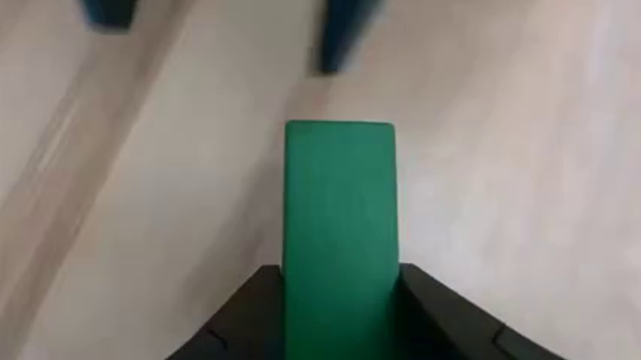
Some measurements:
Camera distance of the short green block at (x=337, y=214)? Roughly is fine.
Close to 10 cm.

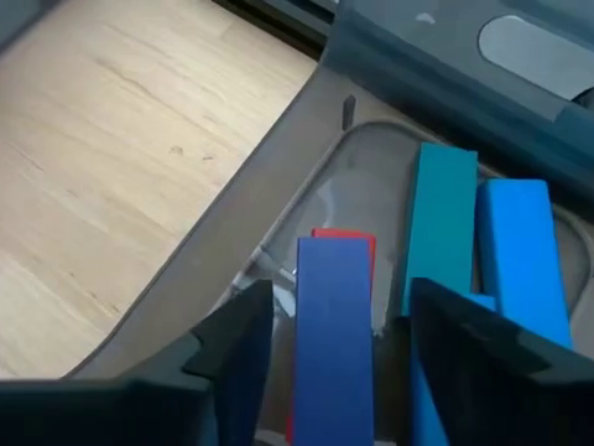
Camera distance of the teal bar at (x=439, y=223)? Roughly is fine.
Close to 15 cm.

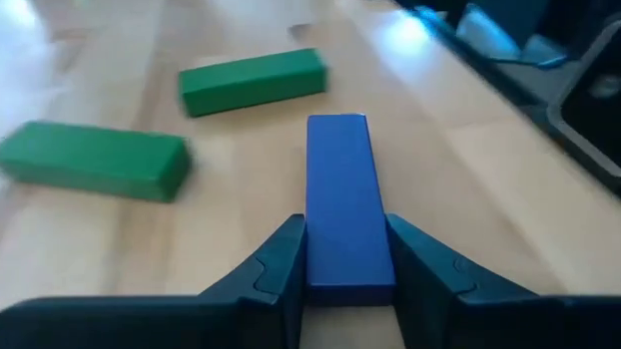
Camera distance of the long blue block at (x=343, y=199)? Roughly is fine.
Close to 10 cm.

